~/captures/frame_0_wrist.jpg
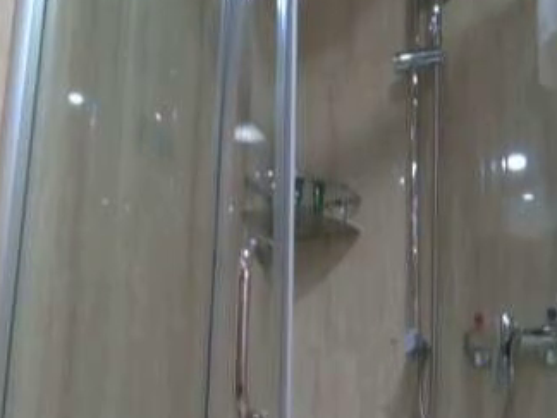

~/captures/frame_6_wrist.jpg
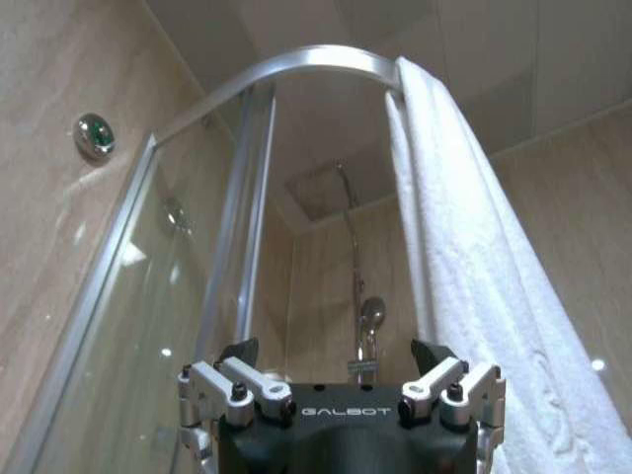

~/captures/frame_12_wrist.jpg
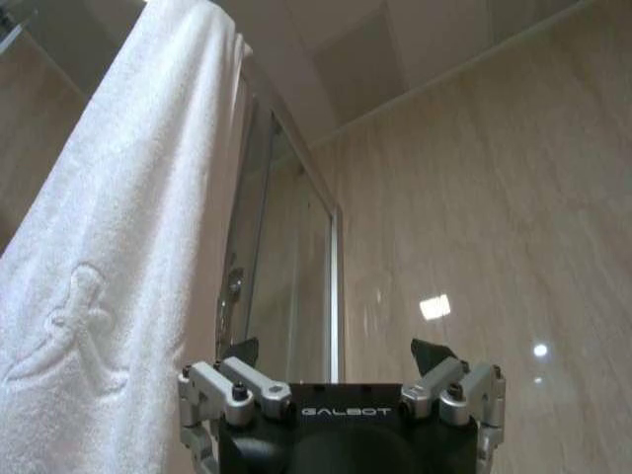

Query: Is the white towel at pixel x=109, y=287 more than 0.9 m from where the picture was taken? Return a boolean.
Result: false
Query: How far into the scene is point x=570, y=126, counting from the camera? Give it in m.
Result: about 0.90 m
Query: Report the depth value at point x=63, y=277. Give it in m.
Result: about 0.34 m
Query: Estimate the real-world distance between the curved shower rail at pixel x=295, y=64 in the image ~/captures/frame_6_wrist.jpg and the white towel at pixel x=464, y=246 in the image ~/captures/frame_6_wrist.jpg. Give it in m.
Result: about 0.53 m
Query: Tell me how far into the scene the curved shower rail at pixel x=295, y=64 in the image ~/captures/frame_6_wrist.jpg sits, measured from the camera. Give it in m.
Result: about 0.80 m
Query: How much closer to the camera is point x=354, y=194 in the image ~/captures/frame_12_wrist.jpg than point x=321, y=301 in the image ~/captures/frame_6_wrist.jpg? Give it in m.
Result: 0.28 m
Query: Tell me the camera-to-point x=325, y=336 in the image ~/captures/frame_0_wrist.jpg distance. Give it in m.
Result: about 1.42 m
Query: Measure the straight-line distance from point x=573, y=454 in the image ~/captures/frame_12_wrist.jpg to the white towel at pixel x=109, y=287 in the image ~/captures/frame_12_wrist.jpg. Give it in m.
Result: about 0.83 m
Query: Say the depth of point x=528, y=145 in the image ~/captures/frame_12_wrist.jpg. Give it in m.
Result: about 0.94 m
